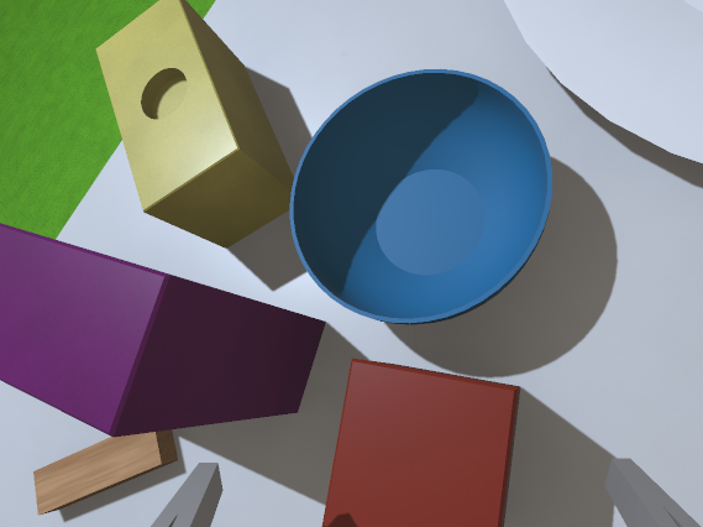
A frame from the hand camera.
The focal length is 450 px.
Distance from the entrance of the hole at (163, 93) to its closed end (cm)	0.6
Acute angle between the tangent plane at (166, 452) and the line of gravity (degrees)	1
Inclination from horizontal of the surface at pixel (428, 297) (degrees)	39
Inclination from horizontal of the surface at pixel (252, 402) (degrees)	90
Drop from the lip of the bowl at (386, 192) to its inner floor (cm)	3.2
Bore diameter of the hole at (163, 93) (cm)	2.2
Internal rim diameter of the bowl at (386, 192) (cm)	8.7
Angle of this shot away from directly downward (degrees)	26
